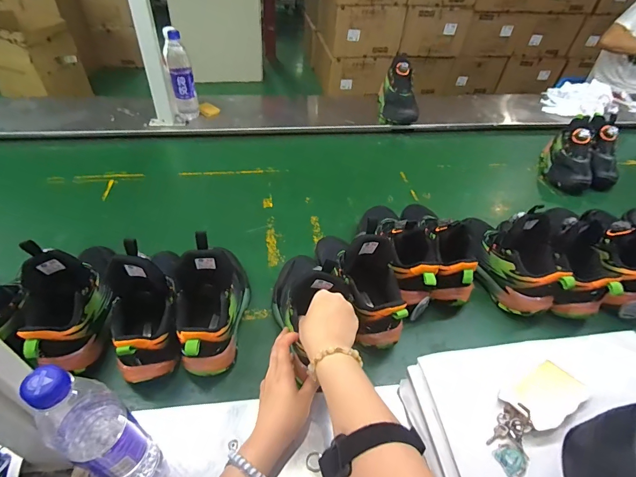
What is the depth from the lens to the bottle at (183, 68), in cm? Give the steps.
Edge pixels: (168, 26), (191, 120)
Actual size across the line of sight ≈ 28.0 cm
Size in pixels = √((191 − 168)² + (120 − 26)²) = 97 px
Focal length ≈ 360 px
Depth = focal length × actual size ÷ size in pixels = 360 × 28.0 ÷ 97 = 103.9 cm
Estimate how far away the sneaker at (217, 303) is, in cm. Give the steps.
Edge pixels: (203, 231), (203, 376)
Actual size across the line of sight ≈ 22.4 cm
Size in pixels = 376 − 231 = 145 px
Depth = focal length × actual size ÷ size in pixels = 360 × 22.4 ÷ 145 = 55.6 cm
